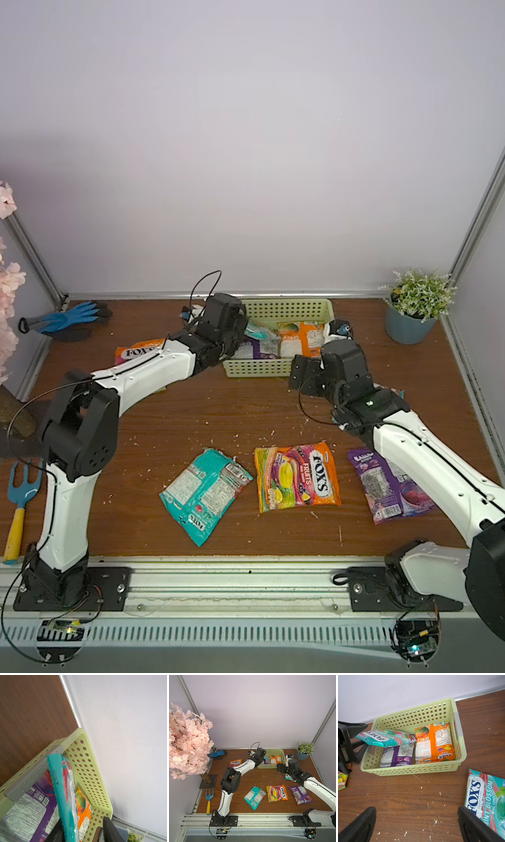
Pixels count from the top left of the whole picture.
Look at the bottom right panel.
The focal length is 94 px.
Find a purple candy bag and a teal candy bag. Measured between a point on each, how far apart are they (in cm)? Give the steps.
Purple candy bag: at (397, 756), depth ≈ 32.8 cm
Teal candy bag: at (387, 738), depth ≈ 31.1 cm
Difference across the image ≈ 6.4 cm
Depth difference = 32.8 − 31.1 = 1.7 cm
Distance = √(difference across the image² + depth difference²) = √(6.4² + 1.7²) = 6.6 cm
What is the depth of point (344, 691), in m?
0.42
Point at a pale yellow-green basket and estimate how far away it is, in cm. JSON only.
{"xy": [412, 769], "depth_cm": 26.6}
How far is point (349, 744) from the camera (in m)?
0.20
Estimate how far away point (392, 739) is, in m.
0.32
